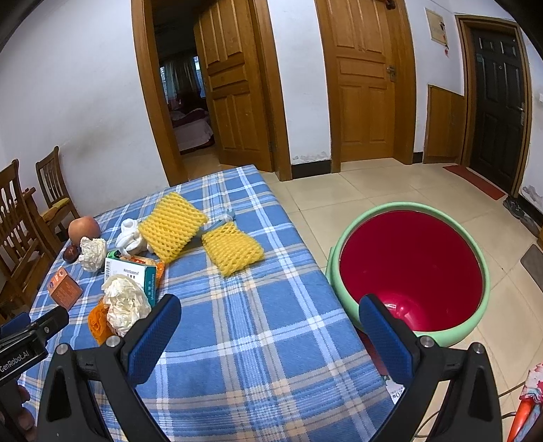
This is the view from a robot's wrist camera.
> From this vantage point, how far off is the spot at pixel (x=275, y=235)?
288 millimeters.
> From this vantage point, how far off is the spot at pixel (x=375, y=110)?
1741 millimeters.
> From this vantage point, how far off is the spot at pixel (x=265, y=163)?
1937 millimeters.
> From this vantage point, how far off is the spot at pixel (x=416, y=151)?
1823 millimeters.
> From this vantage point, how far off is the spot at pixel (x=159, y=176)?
1532 millimeters.
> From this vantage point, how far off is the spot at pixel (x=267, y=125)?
1693 millimeters.
